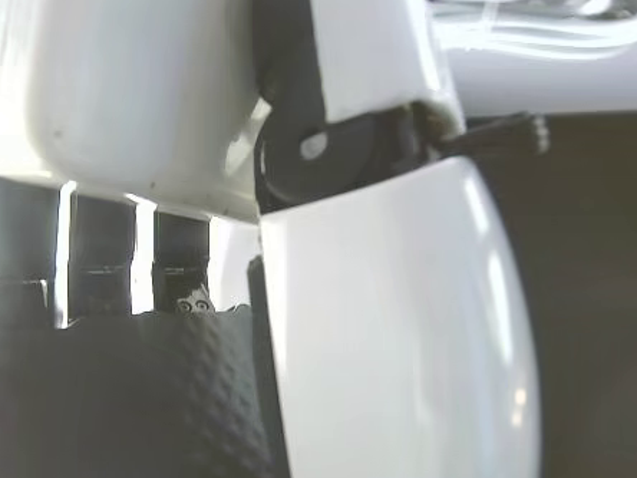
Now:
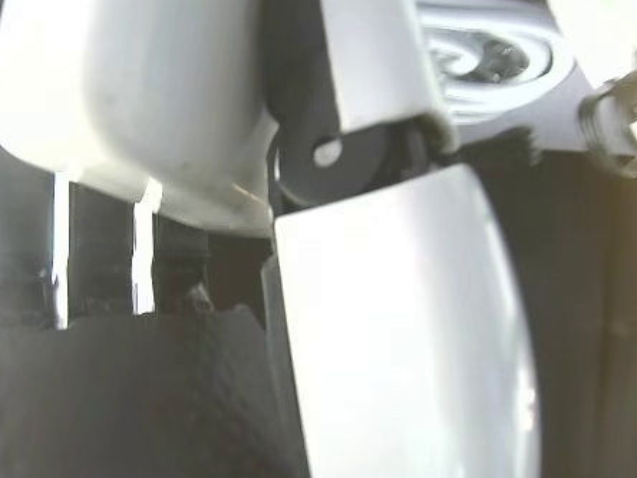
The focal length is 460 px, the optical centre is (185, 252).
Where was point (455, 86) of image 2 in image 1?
[586, 26]
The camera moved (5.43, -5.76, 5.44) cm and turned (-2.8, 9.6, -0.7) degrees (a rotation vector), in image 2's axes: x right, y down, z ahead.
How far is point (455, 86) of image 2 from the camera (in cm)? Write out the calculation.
In image 1: (586, 26)
Lens distortion: too large to triangulate
Depth by eye ≈ 21.9 cm
